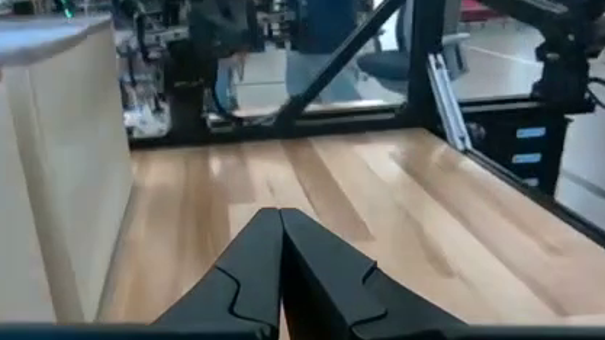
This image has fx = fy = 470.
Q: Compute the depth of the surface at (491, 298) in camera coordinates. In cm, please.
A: 37.7 cm
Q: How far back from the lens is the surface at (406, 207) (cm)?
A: 51.1 cm
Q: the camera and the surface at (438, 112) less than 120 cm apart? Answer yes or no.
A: Yes
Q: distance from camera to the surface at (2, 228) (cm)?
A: 21.1 cm
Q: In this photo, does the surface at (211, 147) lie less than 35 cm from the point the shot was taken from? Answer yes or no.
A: No
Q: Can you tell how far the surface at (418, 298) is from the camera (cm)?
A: 6.9 cm
